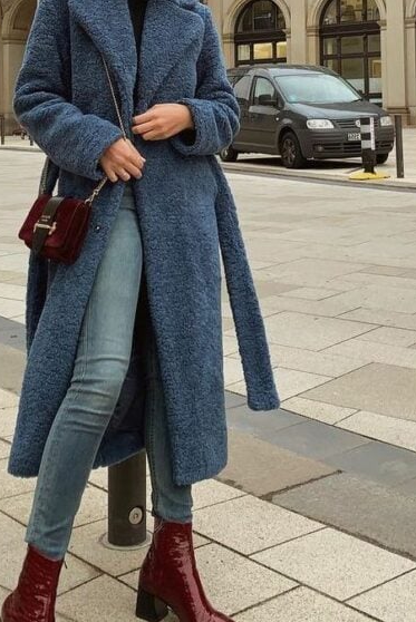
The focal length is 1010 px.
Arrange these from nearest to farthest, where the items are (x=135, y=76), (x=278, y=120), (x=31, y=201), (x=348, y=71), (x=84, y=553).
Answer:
1. (x=135, y=76)
2. (x=84, y=553)
3. (x=31, y=201)
4. (x=278, y=120)
5. (x=348, y=71)

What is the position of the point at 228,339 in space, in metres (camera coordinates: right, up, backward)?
(0.12, -0.17, -5.97)

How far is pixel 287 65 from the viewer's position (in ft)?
65.8

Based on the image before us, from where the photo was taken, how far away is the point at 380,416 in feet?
14.4

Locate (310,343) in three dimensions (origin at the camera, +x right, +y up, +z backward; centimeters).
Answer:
(59, -19, -577)

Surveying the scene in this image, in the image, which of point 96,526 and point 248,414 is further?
point 248,414

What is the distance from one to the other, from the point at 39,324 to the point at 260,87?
17.2 m

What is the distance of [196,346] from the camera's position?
2.44 metres

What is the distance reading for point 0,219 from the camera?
39.0 feet

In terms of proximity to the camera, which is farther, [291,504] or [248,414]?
[248,414]

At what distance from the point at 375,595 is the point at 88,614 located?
0.76 m

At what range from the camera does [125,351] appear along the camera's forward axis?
91.6 inches

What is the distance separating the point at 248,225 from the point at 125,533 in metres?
8.25

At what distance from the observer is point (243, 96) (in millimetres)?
19332

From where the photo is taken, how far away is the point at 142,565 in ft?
8.59

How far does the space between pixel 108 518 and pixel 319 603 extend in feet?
2.33

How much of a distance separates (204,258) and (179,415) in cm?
39

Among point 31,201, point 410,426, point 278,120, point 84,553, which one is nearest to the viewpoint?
point 84,553

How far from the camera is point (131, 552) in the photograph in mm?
2936

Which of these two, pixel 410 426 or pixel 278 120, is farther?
pixel 278 120

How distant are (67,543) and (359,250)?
7.10 metres

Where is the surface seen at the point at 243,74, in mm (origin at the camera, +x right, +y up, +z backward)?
(694, 4615, -19720)

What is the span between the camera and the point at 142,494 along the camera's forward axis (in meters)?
2.91
